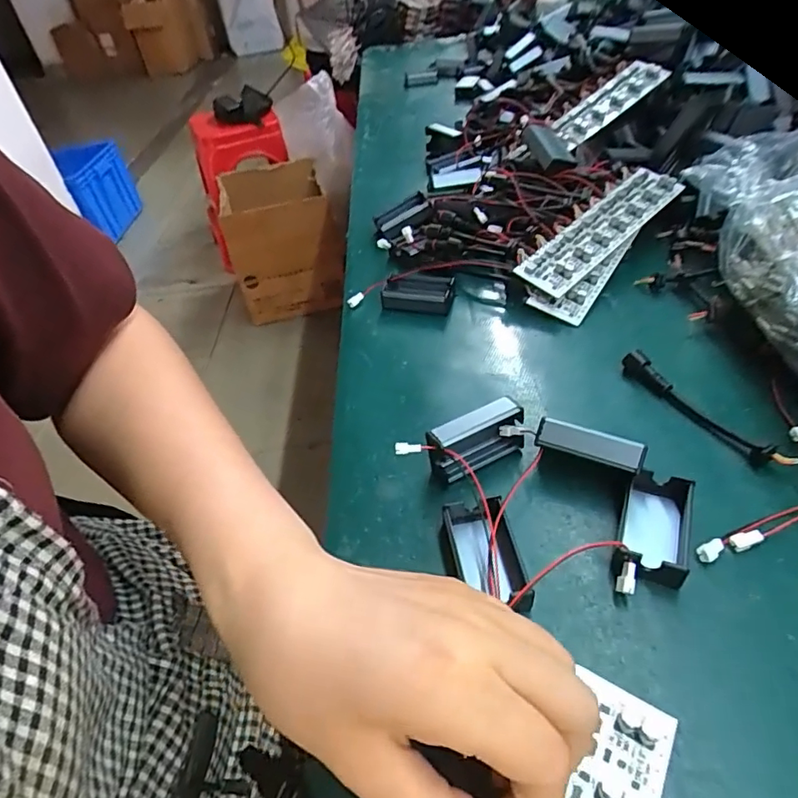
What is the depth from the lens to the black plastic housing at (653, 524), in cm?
25.0
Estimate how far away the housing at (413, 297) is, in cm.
41.4
